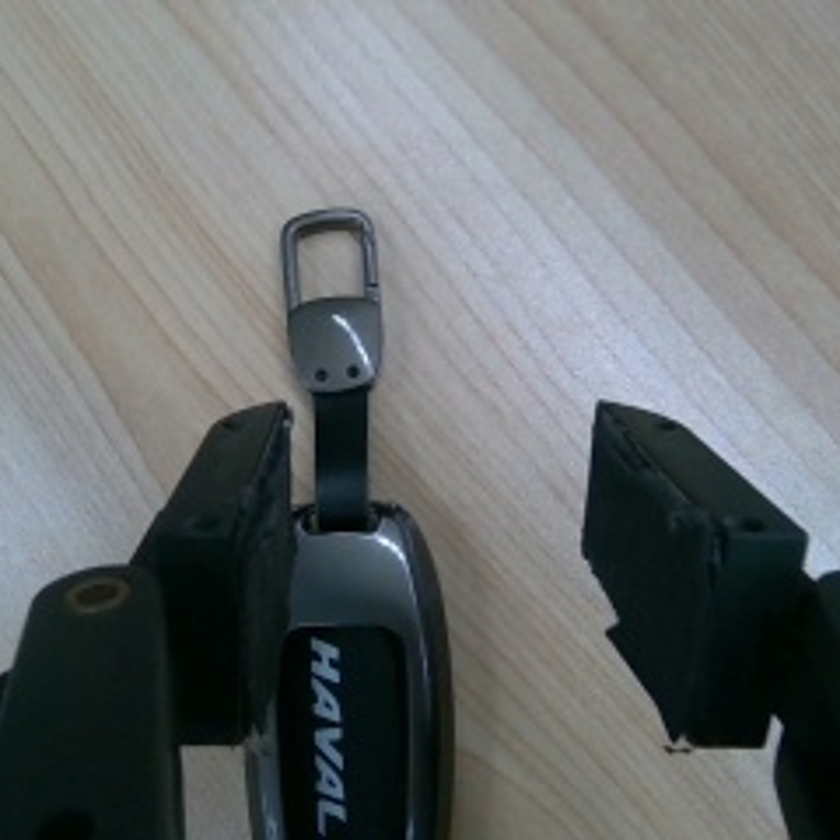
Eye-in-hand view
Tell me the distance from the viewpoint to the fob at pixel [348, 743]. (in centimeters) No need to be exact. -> I'd say 15cm.
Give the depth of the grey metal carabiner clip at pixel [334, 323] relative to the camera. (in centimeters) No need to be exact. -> Looks like 16cm.
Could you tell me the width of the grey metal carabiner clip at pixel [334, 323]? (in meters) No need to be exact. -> roughly 0.02m
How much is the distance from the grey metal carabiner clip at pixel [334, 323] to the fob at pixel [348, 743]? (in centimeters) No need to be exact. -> My estimate is 9cm.
